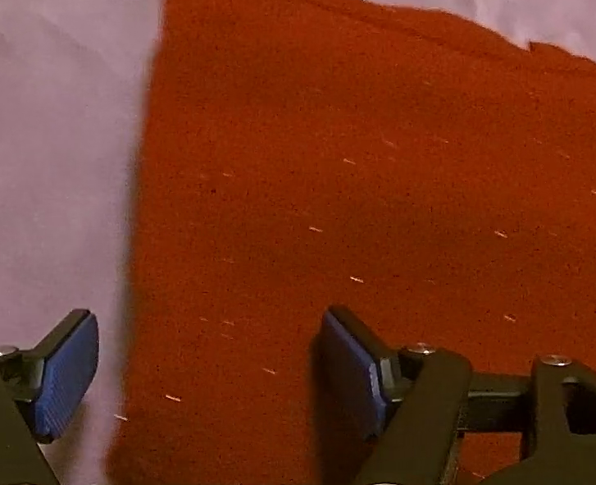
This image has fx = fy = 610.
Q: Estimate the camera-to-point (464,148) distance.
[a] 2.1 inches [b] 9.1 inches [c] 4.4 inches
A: [b] 9.1 inches
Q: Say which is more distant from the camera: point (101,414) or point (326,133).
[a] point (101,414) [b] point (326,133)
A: [b] point (326,133)
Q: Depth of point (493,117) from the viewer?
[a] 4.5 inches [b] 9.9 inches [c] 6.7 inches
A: [b] 9.9 inches
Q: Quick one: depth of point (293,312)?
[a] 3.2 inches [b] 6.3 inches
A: [b] 6.3 inches
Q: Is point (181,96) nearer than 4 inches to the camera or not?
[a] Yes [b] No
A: [b] No
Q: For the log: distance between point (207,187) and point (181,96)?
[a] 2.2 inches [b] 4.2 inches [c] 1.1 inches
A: [a] 2.2 inches
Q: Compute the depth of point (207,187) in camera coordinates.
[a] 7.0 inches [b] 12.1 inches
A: [a] 7.0 inches
